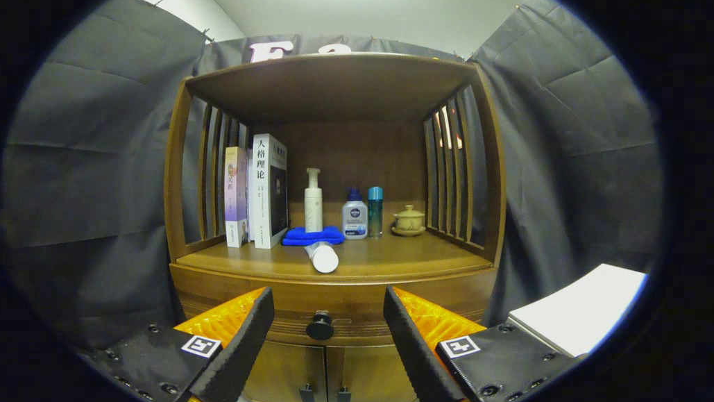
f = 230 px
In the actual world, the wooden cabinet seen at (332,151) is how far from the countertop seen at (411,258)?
42.6 cm

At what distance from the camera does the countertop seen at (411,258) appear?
37.8 cm

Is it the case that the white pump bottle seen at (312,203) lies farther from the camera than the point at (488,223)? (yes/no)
yes

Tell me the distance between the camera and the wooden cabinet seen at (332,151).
65.0 cm

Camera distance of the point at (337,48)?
123.1 cm

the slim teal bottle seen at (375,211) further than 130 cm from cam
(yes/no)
no

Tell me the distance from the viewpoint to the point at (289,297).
28.1 cm

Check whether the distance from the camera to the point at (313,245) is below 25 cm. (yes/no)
no

